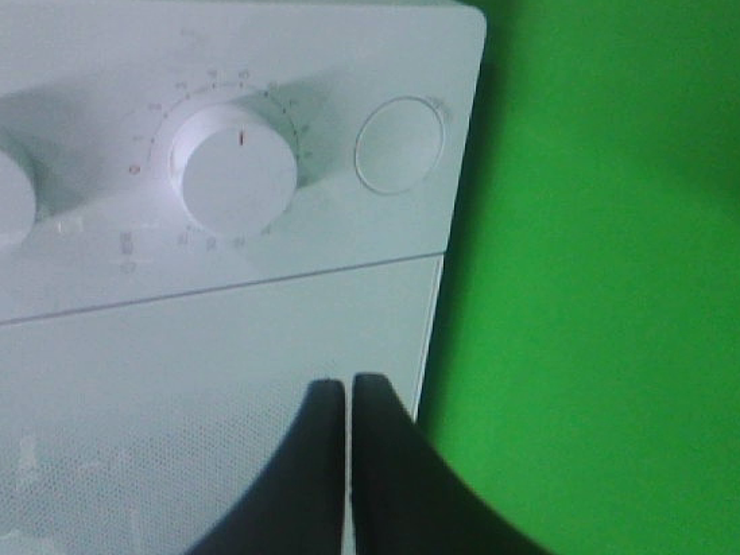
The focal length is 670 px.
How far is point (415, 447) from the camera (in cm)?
9.1
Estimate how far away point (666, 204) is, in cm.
19.0
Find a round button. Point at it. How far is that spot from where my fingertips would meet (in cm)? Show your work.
Where the fingertips would meet: pixel (336, 424), depth ≈ 12.0 cm
Round button: pixel (402, 139), depth ≈ 23.5 cm
Ahead = object depth − fingertip depth = 23.5 − 12.0 = 11.5 cm
Right of the fingertips ≈ 2.3 cm
Down from the fingertips ≈ -7.0 cm
Total distance = √(ahead² + right² + down²) = √(11.5² + 2.3² + (-7.0)²) = 13.7 cm
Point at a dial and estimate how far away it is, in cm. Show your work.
Location: (233, 170)
Opposite edges: (182, 124), (276, 217)
Span in the image = √((276 − 182)² + (217 − 124)²) = 132 px
Real span ≈ 3.9 cm
Depth = focal length × real span ÷ span in the image = 670 × 3.9 ÷ 132 = 19.8 cm
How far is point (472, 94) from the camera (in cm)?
23.9
